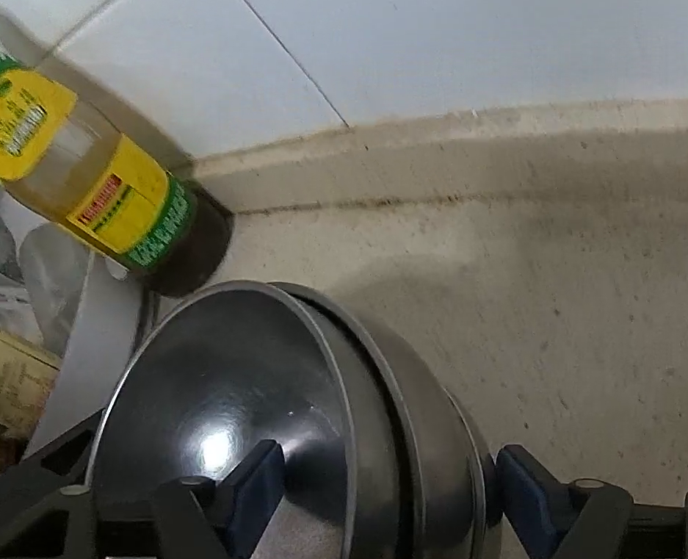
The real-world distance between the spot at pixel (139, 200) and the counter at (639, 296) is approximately 26.4 centimeters.
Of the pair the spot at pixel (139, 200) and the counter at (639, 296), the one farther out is the spot at pixel (139, 200).
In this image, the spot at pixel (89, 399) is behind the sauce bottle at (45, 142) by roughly 4.9 centimeters.
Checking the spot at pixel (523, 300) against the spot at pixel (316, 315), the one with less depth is the spot at pixel (316, 315).
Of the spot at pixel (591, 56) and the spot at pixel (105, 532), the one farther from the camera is the spot at pixel (591, 56).
